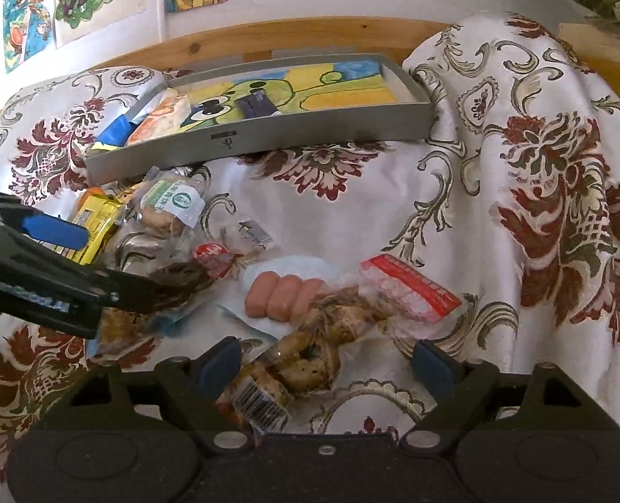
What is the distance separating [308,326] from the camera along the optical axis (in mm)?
149

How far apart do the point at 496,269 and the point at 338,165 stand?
0.155m

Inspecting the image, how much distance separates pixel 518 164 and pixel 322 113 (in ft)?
0.524

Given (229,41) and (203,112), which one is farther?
(229,41)

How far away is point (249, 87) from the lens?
0.438 metres

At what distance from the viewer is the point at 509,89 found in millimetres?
225

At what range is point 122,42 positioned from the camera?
0.501 metres

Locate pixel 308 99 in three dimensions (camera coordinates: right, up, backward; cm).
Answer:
(-0.4, 18.9, -37.7)

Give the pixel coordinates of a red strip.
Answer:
(416, 286)

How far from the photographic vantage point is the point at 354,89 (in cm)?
39.3

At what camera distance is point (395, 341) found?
0.161 meters

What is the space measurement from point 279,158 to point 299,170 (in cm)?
2.8

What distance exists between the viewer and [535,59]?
22.2cm

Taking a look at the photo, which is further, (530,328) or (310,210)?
(310,210)

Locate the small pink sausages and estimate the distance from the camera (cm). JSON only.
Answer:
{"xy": [280, 297], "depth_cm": 18.8}

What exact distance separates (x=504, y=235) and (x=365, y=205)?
0.352 feet

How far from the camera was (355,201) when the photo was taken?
24.1cm

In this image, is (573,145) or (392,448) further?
(573,145)

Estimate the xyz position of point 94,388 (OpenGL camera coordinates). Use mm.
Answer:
(-59, -36, -69)
